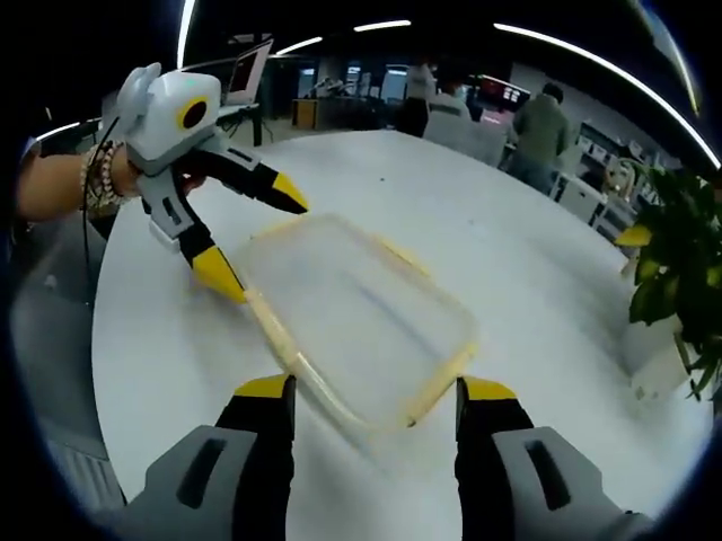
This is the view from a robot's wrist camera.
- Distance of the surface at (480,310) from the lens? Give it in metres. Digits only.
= 0.243
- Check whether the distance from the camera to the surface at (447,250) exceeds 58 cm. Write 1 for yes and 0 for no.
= 0
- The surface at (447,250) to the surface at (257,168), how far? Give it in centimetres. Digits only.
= 25.4
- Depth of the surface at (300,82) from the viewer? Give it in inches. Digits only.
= 150.7
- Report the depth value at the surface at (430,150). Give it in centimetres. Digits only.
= 79.4
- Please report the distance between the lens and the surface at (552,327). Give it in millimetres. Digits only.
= 232
